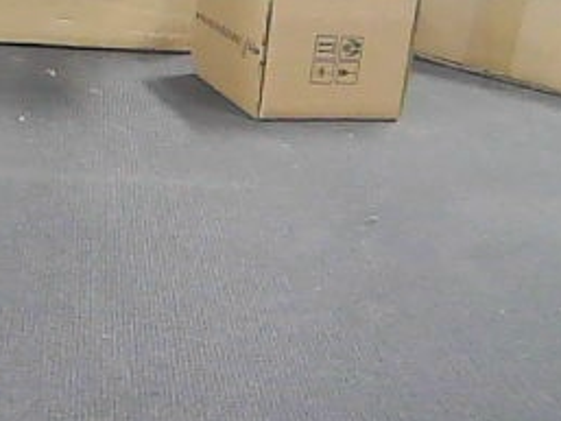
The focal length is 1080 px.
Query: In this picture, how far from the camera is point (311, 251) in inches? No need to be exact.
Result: The camera is 22 inches from point (311, 251).
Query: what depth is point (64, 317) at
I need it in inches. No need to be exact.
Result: Approximately 18 inches.
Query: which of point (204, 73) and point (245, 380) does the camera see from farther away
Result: It would be point (204, 73).
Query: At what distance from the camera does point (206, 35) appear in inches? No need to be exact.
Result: Roughly 34 inches.
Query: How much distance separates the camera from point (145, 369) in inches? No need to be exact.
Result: The depth is 17 inches.
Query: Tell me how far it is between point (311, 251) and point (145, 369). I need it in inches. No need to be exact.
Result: Estimated: 6 inches.
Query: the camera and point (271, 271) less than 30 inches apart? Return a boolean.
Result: true
